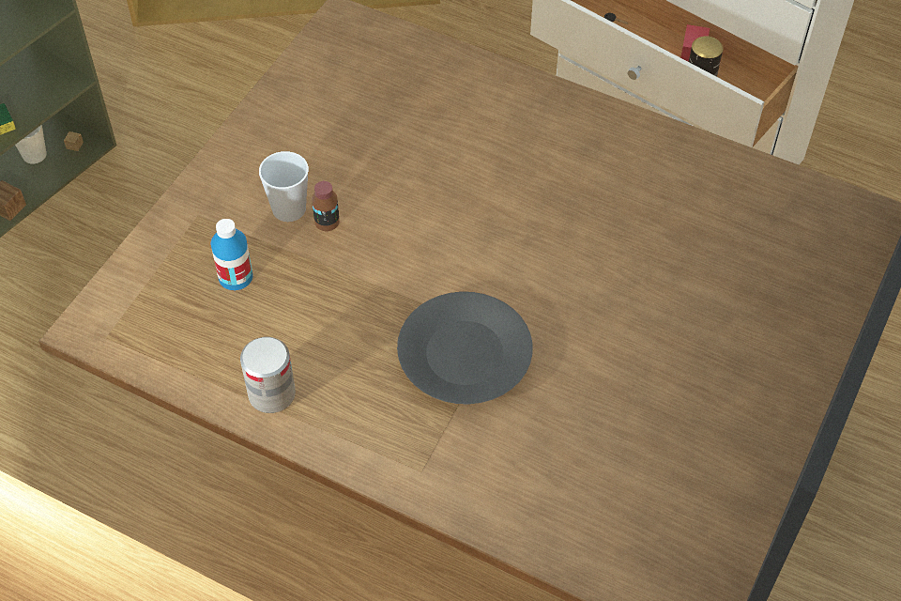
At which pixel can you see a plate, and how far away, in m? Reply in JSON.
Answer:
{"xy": [465, 347], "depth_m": 2.198}

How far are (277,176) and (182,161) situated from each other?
1012 mm

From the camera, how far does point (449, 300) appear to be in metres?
2.24

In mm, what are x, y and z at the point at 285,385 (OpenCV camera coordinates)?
(-251, 129, 2086)

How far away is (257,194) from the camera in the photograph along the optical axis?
2.39 metres

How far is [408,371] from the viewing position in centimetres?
215.3

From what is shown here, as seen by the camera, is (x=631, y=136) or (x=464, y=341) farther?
(x=631, y=136)

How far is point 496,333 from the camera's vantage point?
7.264 ft

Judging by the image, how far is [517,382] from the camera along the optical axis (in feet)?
7.02

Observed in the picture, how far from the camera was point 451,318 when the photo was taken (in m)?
2.23

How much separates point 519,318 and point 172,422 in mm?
976

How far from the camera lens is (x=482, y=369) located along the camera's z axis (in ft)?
7.13

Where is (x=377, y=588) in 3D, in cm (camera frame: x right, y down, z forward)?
(-14.0, 55.5, 264.6)

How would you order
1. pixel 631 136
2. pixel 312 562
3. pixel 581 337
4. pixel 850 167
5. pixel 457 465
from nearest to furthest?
1. pixel 457 465
2. pixel 581 337
3. pixel 631 136
4. pixel 312 562
5. pixel 850 167

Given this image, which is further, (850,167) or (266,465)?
(850,167)

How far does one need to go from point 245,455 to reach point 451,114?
33.17 inches

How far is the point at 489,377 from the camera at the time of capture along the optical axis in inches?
85.22

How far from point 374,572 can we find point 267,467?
323mm
